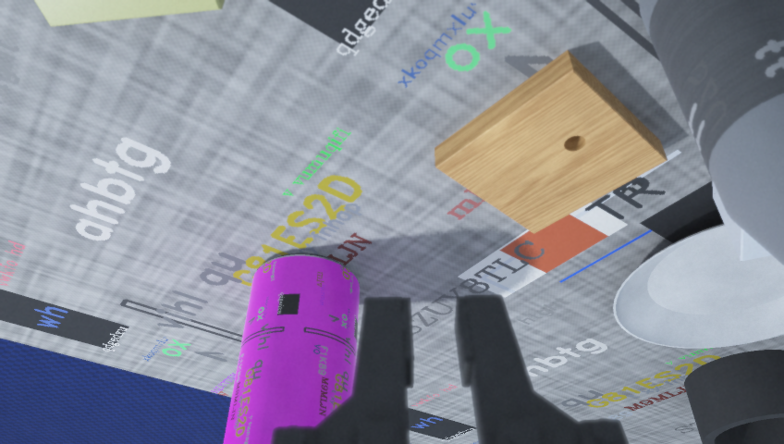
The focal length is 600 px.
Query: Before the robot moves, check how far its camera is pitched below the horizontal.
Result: 39 deg.
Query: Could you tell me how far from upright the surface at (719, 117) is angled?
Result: 0 deg.
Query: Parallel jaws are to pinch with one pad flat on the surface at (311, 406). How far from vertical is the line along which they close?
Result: 90 deg.
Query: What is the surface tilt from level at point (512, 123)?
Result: 0 deg.
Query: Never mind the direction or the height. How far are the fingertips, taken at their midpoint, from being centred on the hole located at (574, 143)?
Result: 3.9 inches.
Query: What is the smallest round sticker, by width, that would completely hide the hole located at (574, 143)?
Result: 0.4 inches.
